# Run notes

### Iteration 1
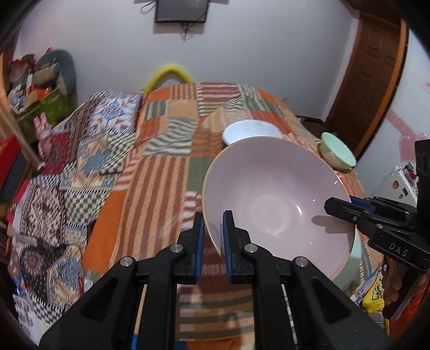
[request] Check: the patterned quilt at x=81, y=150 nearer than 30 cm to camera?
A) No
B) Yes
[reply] A
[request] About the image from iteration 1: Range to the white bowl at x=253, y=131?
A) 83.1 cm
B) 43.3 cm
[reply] B
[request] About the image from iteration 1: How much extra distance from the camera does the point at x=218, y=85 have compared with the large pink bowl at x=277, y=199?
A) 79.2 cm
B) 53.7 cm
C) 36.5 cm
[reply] B

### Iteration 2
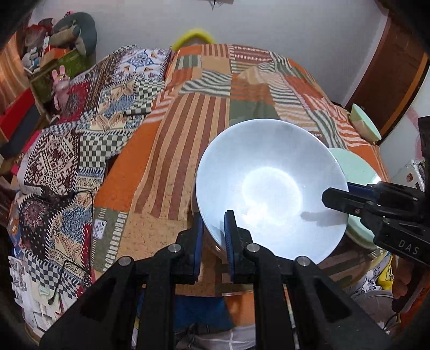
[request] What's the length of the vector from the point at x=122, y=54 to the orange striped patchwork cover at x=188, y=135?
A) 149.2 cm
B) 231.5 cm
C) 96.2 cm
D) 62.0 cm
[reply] D
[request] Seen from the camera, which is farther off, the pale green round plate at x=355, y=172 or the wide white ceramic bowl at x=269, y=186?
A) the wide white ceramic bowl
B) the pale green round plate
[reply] B
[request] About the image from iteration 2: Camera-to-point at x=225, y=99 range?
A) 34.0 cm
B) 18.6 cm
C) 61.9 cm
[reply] A
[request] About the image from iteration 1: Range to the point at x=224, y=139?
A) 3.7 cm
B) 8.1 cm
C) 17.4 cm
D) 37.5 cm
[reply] D
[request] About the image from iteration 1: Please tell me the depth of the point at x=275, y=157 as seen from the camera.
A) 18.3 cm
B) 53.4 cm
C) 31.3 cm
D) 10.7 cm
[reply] A
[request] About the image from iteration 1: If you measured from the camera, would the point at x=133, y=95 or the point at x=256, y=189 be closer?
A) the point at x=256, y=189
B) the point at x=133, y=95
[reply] A
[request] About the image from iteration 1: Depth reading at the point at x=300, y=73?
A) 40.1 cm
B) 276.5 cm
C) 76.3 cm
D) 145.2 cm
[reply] D
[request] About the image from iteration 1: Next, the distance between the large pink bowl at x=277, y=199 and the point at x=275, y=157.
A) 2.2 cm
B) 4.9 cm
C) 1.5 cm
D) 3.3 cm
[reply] B
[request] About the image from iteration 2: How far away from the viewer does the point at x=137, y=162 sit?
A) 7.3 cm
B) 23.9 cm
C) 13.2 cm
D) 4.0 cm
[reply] B
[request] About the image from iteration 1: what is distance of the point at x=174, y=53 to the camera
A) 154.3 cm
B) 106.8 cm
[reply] B
